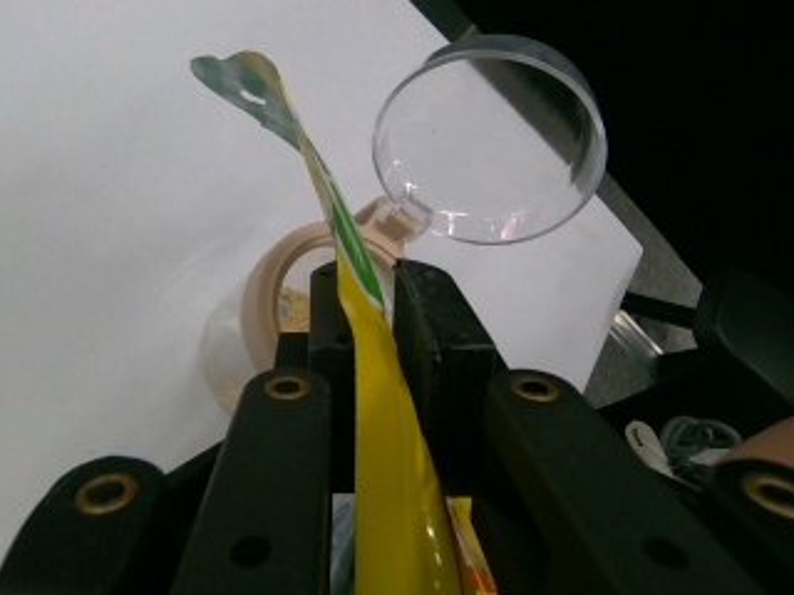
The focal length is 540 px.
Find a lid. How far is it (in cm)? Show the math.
Position in the image: (487, 130)
Edges: (390, 193), (592, 92)
Apparent span = sqrt((592 - 390)**2 + (193 - 92)**2) = 226 px
Physical span ~ 7.8 cm
Depth = focal length * physical span / apparent span = 540 * 7.8 / 226 = 18.6 cm
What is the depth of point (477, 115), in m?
0.19
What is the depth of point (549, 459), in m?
0.06
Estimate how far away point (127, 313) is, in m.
0.27
